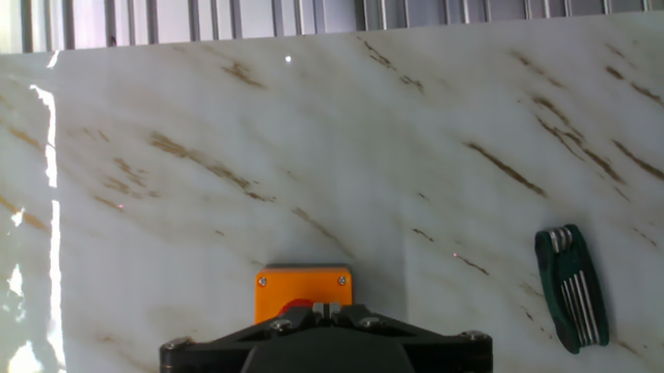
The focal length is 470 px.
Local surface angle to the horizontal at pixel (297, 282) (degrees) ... 5
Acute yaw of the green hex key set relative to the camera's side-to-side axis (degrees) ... 78
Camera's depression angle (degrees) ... 87
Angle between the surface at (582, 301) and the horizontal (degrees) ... 6
